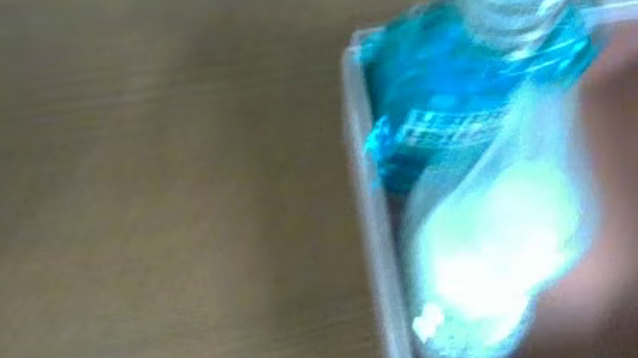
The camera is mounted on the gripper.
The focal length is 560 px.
Prompt: Find the depth of pixel <6, 333>. Give it in inches.
Response: 12.2 inches.

Prompt: Can you tell how far pixel <278, 213> is from the camera? Give it in inches.
Response: 12.7 inches.

Prompt: In terms of distance from the camera, by what margin does pixel <340, 180> exceed pixel <441, 273>? Give it in inches.
Response: 6.0 inches.

